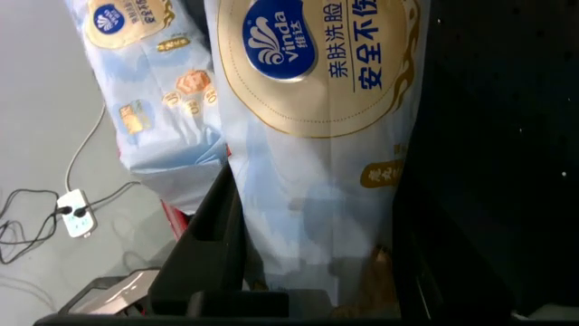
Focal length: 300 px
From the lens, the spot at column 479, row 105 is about 28 centimeters away.
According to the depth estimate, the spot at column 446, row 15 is 29 centimeters from the camera.
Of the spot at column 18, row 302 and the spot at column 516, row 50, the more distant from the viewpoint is the spot at column 18, row 302.
